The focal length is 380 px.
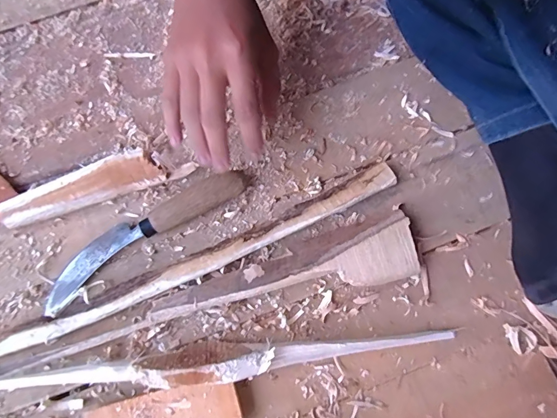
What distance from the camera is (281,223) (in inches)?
13.04

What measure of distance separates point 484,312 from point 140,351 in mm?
289

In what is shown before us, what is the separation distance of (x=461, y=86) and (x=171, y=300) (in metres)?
0.300

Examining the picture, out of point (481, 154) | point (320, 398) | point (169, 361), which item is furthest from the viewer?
point (481, 154)

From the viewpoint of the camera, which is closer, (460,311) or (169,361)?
(169,361)

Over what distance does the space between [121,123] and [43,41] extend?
0.418ft

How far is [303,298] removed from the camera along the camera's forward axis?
0.330 m

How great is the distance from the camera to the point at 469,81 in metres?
0.321

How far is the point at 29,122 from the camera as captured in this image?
36.4cm

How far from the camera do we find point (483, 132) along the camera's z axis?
0.335 metres

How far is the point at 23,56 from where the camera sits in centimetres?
38.1

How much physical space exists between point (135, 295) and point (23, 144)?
0.633 ft

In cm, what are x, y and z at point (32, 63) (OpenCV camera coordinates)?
(-25.1, -14.8, 38.0)

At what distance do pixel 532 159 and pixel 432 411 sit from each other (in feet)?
0.691

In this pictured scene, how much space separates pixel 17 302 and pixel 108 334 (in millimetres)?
94

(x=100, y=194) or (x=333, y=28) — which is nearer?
(x=100, y=194)

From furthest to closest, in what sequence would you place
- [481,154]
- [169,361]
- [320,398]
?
[481,154] → [320,398] → [169,361]

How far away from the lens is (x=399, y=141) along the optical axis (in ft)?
1.212

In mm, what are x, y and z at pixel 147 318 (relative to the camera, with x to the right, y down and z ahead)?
(-107, 89, 306)

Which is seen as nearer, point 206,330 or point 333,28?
point 206,330

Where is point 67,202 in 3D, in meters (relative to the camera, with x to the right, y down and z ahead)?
(-0.186, -0.006, 0.326)

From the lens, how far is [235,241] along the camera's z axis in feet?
1.068

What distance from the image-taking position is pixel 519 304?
332 millimetres
